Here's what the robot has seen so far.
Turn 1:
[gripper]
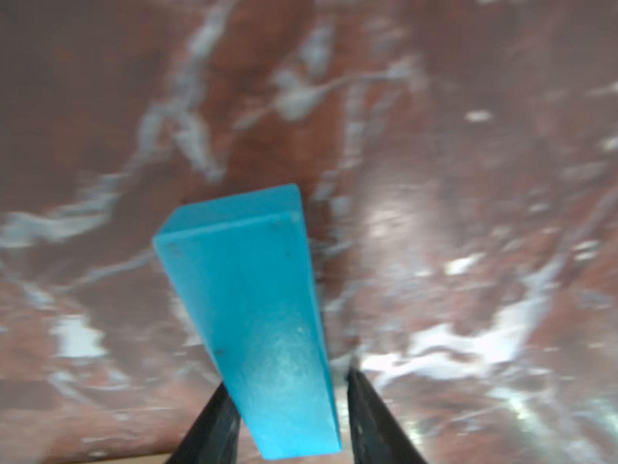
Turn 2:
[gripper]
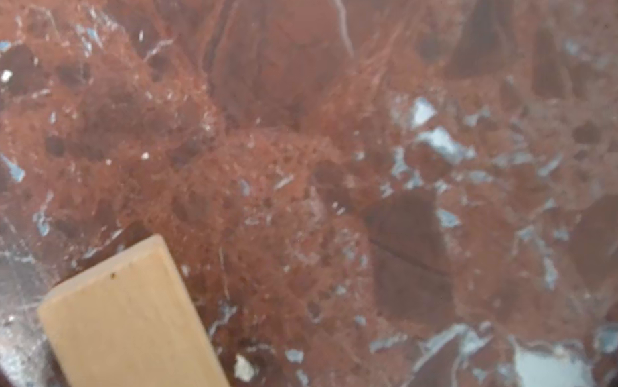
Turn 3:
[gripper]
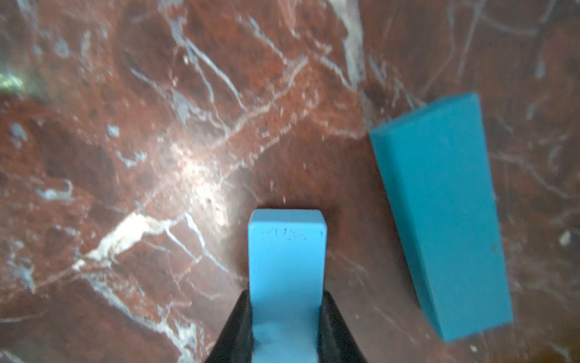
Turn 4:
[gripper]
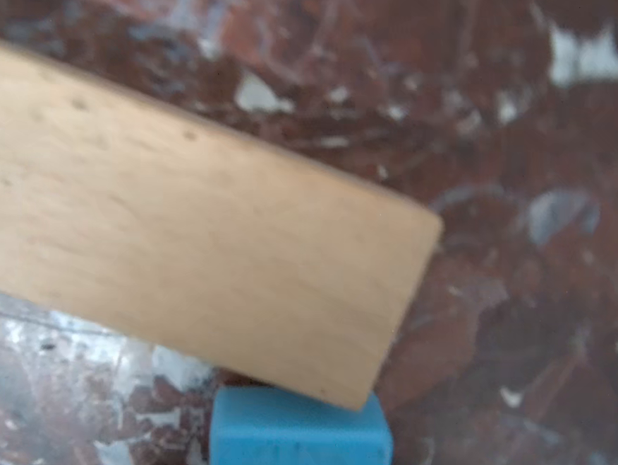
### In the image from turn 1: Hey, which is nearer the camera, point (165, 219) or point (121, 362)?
Point (165, 219) is closer.

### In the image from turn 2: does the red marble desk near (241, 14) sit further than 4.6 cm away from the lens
yes

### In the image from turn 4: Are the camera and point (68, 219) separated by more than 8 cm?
no

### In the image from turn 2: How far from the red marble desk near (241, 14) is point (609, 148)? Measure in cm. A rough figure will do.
Roughly 10 cm in a straight line.

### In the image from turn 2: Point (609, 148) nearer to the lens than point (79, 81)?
no

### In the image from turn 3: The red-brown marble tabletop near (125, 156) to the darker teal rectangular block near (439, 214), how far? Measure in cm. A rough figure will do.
About 12 cm, straight-line.

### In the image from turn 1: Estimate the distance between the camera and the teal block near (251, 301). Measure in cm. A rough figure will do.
About 6 cm from the camera.

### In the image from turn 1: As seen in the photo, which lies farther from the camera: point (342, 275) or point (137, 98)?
Point (342, 275), it's more distant.

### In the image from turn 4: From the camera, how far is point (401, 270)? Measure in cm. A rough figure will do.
Somewhere near 7 cm.

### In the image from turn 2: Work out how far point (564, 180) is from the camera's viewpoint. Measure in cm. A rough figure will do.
I'd say 14 cm.

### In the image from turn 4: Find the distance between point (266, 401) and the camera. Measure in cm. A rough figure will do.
Depth: 8 cm.

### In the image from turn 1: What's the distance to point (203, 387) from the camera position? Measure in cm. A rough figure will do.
10 cm or so.

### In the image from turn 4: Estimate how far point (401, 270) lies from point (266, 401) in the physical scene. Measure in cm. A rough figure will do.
They're about 3 cm apart.

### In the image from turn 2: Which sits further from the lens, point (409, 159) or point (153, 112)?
Point (409, 159) sits farther back.

